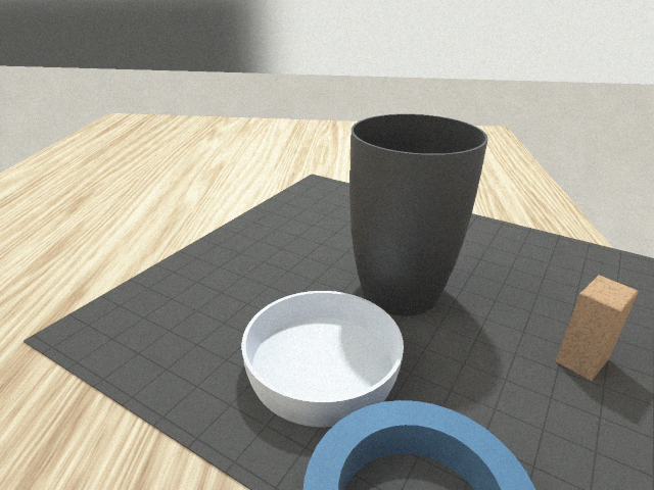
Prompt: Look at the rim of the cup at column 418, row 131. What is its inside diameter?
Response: 3.5 inches

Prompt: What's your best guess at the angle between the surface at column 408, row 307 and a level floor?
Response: 74°

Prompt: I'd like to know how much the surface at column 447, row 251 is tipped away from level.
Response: 84°

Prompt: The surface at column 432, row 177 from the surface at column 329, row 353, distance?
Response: 5.4 inches

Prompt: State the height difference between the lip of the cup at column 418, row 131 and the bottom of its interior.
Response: 5.2 inches

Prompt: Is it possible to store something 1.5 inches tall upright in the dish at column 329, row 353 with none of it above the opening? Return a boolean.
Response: False

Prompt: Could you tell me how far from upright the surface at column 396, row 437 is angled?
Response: 0°

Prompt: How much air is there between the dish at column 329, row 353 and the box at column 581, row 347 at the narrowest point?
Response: 4.3 inches

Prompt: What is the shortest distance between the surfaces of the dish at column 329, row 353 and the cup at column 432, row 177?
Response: 0.7 inches

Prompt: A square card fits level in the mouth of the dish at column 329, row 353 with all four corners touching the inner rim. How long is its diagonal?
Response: 3.9 inches

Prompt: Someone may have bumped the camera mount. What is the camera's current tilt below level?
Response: 31°

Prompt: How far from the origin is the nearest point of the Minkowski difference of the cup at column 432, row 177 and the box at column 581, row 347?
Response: 3.2 inches

